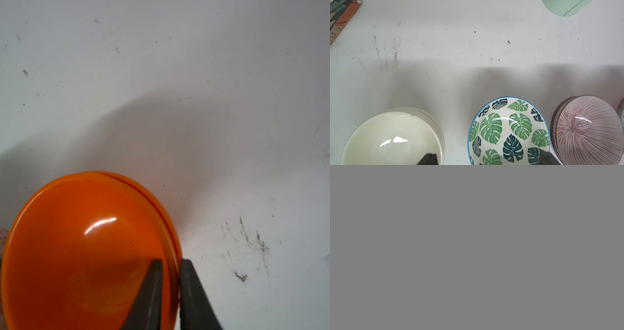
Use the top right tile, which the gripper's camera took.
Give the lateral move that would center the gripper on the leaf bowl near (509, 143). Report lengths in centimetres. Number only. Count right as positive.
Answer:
+3.3
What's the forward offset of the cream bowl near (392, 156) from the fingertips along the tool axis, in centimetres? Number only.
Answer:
10.2
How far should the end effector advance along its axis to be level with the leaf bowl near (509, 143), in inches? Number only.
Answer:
5.6
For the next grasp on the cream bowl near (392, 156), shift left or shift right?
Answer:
left
